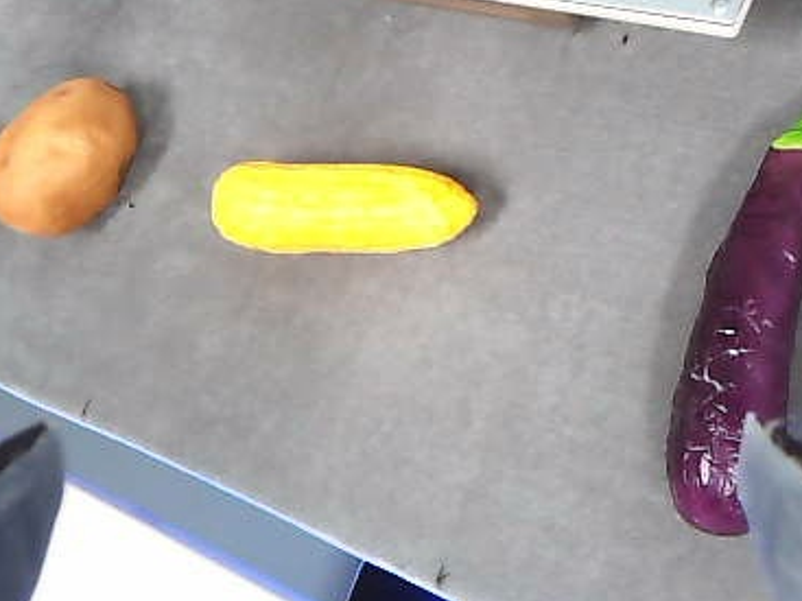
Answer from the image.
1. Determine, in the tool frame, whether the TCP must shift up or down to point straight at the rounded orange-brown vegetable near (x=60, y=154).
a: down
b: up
a
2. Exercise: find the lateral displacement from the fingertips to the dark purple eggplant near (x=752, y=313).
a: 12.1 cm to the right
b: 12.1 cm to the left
a
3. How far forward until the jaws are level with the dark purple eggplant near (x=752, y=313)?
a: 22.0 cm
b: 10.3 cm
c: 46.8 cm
a
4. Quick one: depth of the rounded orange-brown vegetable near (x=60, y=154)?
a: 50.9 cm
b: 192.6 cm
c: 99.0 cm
a
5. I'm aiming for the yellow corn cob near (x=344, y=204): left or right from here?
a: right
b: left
b
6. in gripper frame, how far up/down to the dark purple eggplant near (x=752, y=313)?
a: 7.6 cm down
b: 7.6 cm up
a
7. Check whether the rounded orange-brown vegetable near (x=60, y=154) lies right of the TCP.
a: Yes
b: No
b
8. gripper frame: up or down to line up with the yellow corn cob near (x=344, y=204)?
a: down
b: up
a
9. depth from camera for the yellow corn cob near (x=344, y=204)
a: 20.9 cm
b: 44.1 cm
b
